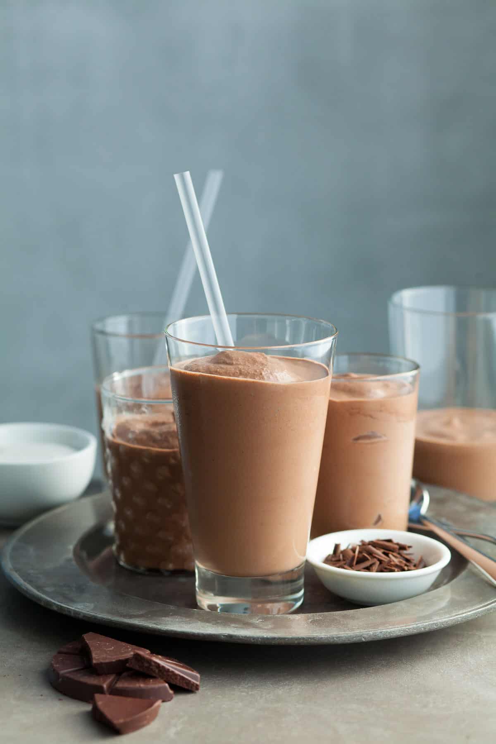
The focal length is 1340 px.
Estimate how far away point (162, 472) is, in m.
0.694
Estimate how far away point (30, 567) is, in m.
0.683
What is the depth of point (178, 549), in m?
0.702
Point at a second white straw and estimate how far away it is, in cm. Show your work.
Position in the image: (203, 258)
Edge pixels: (181, 173), (226, 344)
Size in pixels = sqrt((226 - 181)**2 + (344 - 173)**2) = 177 px
True size ~ 8.6 cm
Depth = focal length * true size / size in pixels = 1340 * 8.6 / 177 = 65.1 cm
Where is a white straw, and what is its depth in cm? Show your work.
Position in the image: (189, 262)
Edge pixels: (145, 381), (218, 171)
Size in pixels = sqrt((218 - 145)**2 + (381 - 171)**2) = 222 px
True size ~ 13.7 cm
Depth = focal length * true size / size in pixels = 1340 * 13.7 / 222 = 82.7 cm
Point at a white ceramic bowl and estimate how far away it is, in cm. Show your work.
Position in the image: (377, 582)
Edge pixels: (308, 561), (443, 567)
Size in pixels = sqrt((443 - 308)**2 + (567 - 561)**2) = 135 px
True size ~ 6.5 cm
Depth = focal length * true size / size in pixels = 1340 * 6.5 / 135 = 64.5 cm
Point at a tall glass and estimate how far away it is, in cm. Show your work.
Position in the image: (251, 452)
Edge pixels: (248, 611), (253, 314)
Size in pixels = sqrt((253 - 248)**2 + (611 - 314)**2) = 297 px
True size ~ 13.9 cm
Depth = focal length * true size / size in pixels = 1340 * 13.9 / 297 = 62.7 cm
